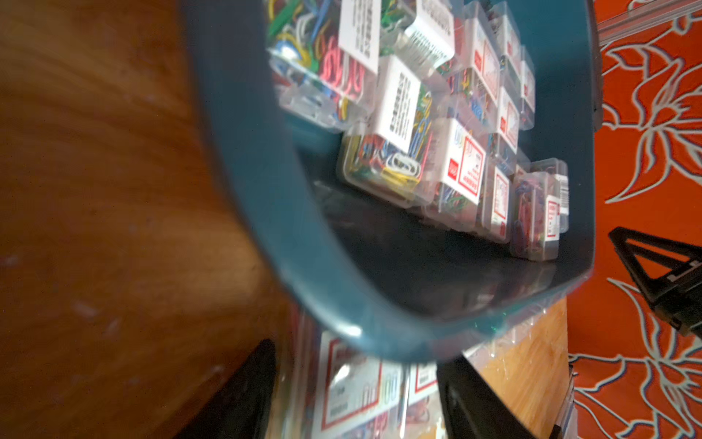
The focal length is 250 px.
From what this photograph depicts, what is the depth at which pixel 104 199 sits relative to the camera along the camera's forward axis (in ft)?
0.219

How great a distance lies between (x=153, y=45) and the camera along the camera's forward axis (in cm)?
7.4

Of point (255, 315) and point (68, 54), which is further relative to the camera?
point (255, 315)

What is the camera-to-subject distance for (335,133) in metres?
0.112

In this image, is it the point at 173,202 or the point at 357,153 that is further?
the point at 357,153

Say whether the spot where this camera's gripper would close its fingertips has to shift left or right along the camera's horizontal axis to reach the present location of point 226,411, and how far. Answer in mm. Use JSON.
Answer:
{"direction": "left", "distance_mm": 34}

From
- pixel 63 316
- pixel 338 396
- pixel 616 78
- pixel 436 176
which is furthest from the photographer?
pixel 616 78

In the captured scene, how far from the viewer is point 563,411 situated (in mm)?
481

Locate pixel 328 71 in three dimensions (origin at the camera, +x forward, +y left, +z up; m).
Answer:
(0.084, 0.009, 0.045)

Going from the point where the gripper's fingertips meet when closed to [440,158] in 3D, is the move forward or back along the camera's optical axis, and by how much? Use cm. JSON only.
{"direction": "forward", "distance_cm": 3.9}

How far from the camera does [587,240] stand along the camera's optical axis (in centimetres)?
24.2

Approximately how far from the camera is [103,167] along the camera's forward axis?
67 millimetres

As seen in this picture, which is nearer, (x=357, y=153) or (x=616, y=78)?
(x=357, y=153)

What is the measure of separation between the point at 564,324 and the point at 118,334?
69.6 centimetres

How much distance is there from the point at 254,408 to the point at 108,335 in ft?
0.152

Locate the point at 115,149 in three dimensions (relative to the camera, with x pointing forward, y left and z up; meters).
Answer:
(0.068, 0.067, 0.016)

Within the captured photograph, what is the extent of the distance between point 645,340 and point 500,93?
27.18 inches

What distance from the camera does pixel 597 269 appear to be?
0.568m

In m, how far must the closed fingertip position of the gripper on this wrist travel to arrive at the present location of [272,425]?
0.043

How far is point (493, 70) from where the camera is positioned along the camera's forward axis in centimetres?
17.3

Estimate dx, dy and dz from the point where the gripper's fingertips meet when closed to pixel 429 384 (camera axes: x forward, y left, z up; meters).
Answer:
(0.031, -0.038, -0.032)

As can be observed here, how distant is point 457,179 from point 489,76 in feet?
0.261

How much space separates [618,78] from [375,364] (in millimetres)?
793

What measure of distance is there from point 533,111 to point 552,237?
137 millimetres

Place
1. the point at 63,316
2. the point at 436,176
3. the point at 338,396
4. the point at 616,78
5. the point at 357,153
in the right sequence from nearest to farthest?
the point at 63,316 < the point at 338,396 < the point at 357,153 < the point at 436,176 < the point at 616,78

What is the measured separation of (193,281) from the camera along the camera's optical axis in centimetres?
8.0

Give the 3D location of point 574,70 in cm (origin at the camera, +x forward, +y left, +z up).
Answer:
(26.3, -23.5, 14.2)
